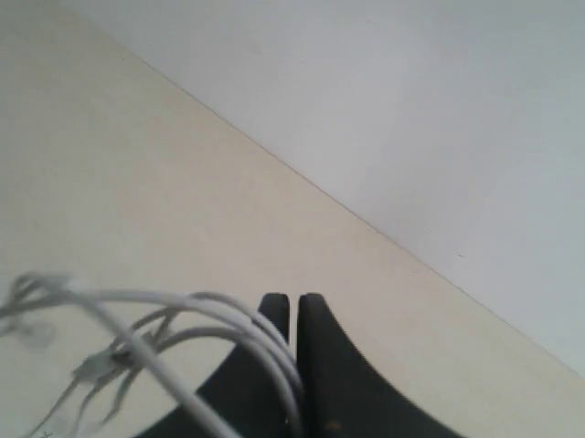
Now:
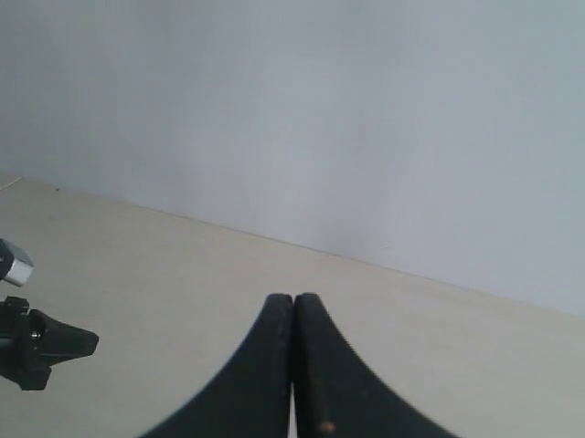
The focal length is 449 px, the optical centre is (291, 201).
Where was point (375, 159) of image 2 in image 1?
[516, 123]
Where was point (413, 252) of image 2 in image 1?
[495, 277]
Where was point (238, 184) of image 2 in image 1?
[276, 80]
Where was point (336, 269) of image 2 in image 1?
[371, 255]
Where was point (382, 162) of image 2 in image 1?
[525, 133]
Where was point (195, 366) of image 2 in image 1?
[114, 338]
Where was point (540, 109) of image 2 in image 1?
out of view
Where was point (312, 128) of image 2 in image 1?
[431, 30]
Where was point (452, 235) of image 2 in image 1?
[575, 285]
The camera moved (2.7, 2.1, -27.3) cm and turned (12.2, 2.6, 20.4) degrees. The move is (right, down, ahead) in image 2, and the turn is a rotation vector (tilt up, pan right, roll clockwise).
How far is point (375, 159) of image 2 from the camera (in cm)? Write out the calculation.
Same point in image 1: (516, 123)
Lens distortion: small
Corrected for the turn = (516, 123) rotated by (-12.2, -2.6, -20.4) degrees = (462, 152)
Disparity in x = 462 - 375 = 87 px
Pixels from centre = 462 - 291 = 171 px
Depth = (focal length * move right - pixels from centre * move ahead) / disparity = (449 * 2.7 - 171 * (-27.3)) / 87 = (1212.3 - (-4668.3)) / 87 = 5880.6 / 87 = 67.6 cm
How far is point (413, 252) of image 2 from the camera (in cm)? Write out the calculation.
Same point in image 1: (495, 277)
Lens distortion: small
Corrected for the turn = (495, 277) rotated by (-12.2, -2.6, -20.4) degrees = (510, 299)
Disparity in x = 510 - 413 = 97 px
Pixels from centre = 510 - 291 = 219 px
Depth = (focal length * move right - pixels from centre * move ahead) / disparity = (449 * 2.7 - 219 * (-27.3)) / 97 = (1212.3 - (-5978.7)) / 97 = 7191 / 97 = 74.1 cm
